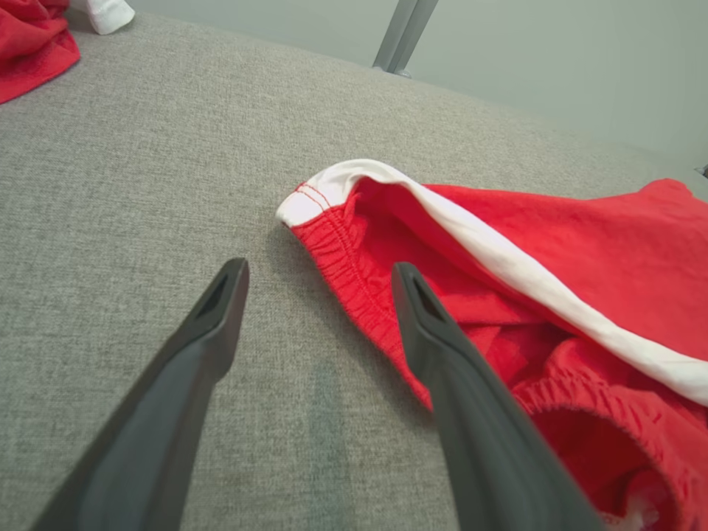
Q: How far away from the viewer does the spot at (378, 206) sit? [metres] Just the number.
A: 0.179
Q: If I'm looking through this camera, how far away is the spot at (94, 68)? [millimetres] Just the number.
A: 196
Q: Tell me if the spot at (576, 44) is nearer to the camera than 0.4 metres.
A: no
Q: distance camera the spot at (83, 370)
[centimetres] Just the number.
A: 10.3
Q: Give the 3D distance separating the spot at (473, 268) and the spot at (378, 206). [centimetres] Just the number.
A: 5.4
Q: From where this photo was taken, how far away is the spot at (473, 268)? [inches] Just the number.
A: 7.0
